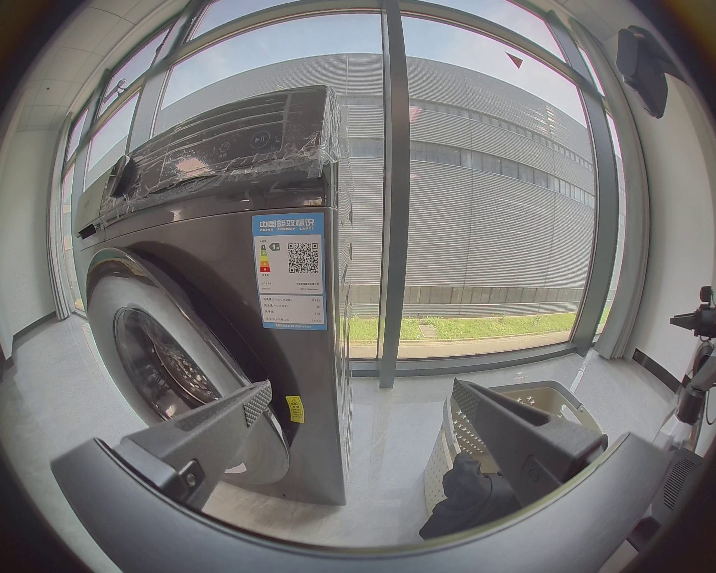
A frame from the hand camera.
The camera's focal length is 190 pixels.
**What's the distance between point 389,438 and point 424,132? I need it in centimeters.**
122.6

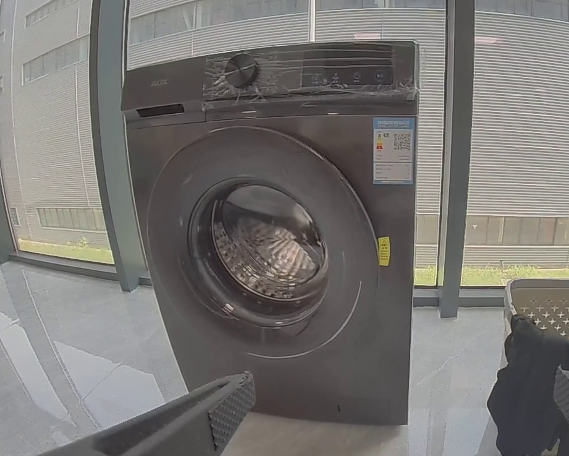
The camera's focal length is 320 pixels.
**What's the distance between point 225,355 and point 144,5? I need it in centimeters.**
149.2

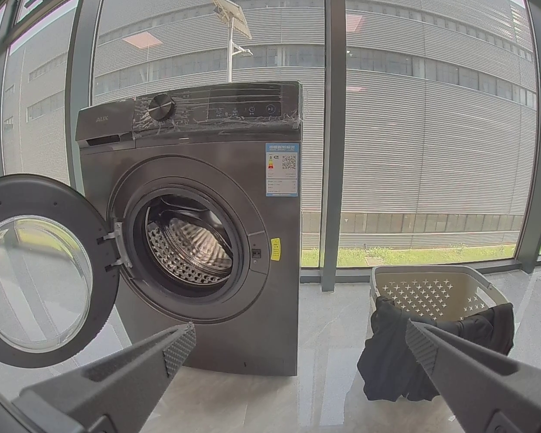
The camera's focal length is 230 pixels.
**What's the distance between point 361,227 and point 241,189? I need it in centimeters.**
88.0

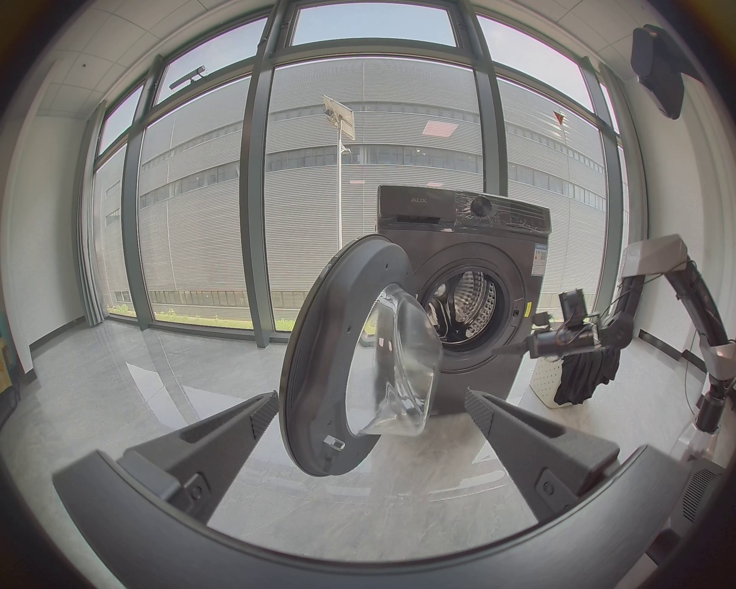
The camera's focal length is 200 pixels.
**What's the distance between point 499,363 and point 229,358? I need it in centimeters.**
145.9

